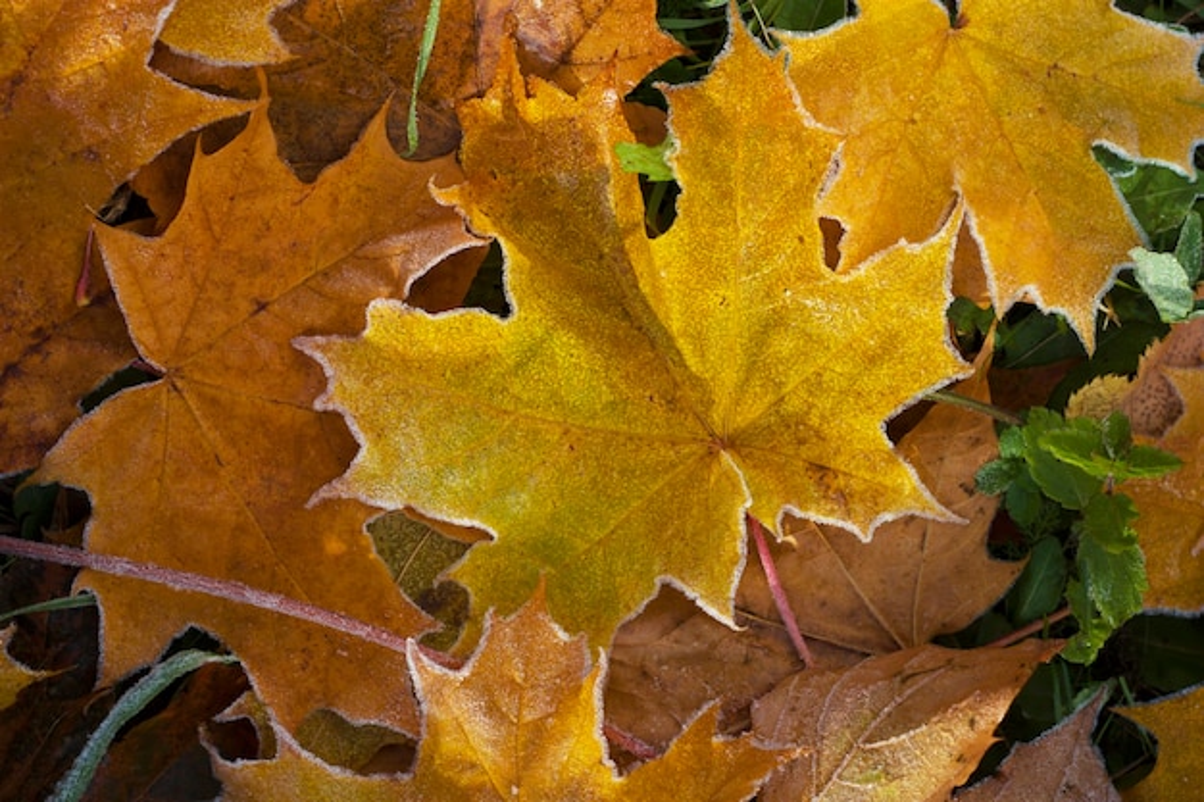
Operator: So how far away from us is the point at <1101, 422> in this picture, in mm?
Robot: 400 mm
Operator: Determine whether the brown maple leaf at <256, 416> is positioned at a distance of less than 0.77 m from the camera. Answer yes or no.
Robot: Yes
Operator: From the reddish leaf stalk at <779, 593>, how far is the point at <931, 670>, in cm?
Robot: 3.5 cm
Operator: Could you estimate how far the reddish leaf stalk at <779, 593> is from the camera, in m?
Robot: 0.393 m
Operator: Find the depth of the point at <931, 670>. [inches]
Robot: 15.2 in
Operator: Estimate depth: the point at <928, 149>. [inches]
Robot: 15.1 in
